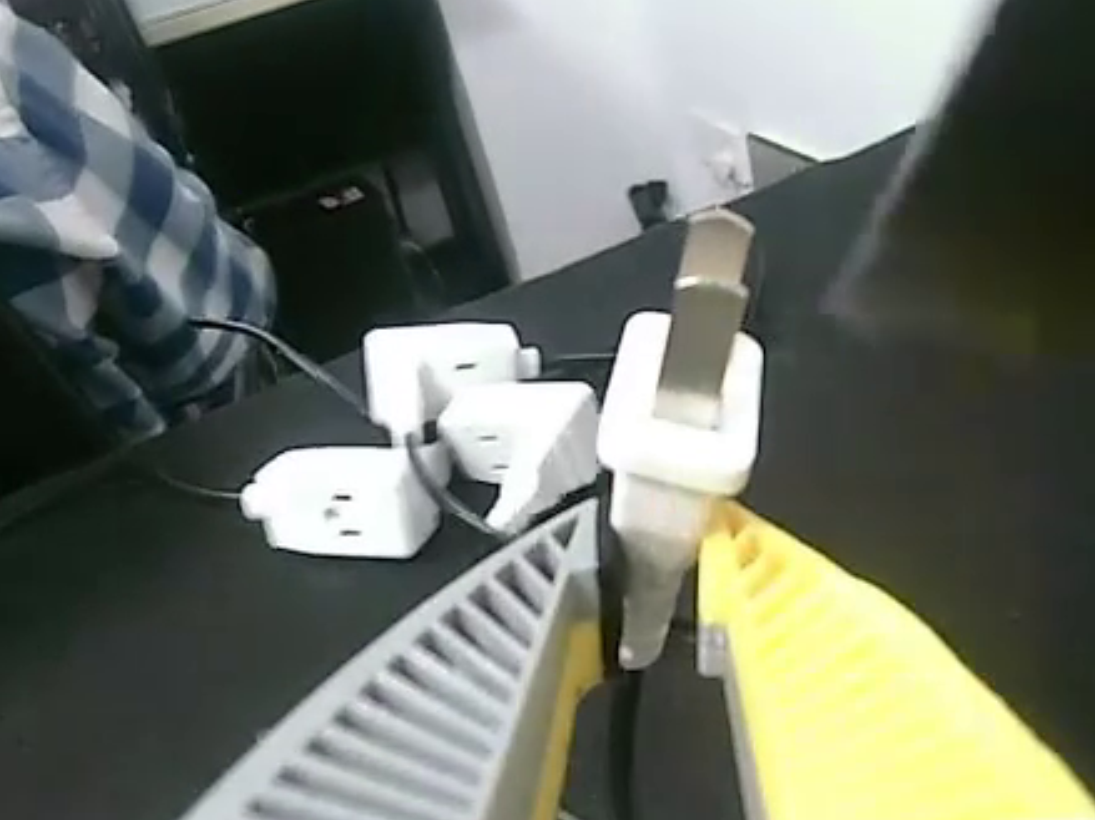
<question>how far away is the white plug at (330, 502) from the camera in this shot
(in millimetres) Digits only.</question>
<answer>346</answer>
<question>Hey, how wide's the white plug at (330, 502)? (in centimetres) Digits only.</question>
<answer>3</answer>
